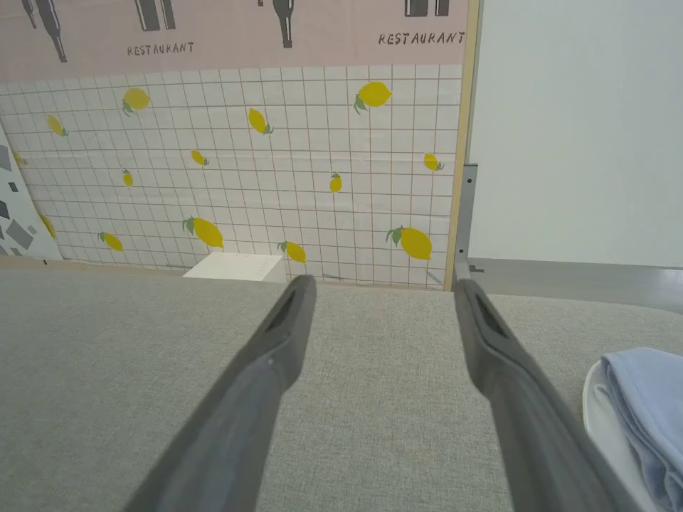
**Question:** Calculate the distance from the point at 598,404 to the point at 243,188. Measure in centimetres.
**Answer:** About 88.7 centimetres, straight-line.

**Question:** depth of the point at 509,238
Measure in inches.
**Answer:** The camera is 39.4 inches from the point at 509,238.

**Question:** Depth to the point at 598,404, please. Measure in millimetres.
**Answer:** 244 millimetres.

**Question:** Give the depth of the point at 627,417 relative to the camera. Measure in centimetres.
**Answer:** The camera is 21.4 centimetres from the point at 627,417.

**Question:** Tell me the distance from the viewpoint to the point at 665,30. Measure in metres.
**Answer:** That's 0.687 metres.

